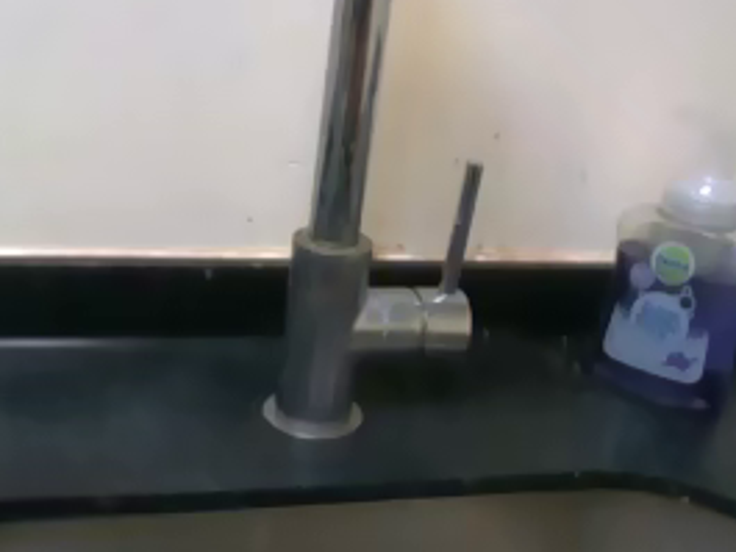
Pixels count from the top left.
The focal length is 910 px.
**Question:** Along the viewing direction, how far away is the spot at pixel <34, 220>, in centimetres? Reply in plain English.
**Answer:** Along the camera's viewing axis, the spot at pixel <34, 220> is 46.9 centimetres out.

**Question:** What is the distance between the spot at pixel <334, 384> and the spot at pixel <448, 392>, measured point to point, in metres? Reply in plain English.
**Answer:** The direct distance between the spot at pixel <334, 384> and the spot at pixel <448, 392> works out to 0.087 metres.

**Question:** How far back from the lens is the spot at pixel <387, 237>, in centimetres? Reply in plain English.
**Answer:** The camera is separated from the spot at pixel <387, 237> by 53.9 centimetres.

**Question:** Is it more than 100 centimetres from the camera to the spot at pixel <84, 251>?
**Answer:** Nope

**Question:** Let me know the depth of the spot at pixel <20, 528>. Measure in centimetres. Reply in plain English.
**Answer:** The spot at pixel <20, 528> lies at roughly 35.7 centimetres from the camera.

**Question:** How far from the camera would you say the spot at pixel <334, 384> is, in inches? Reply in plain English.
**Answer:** The distance from the camera to the spot at pixel <334, 384> is 16.8 inches.

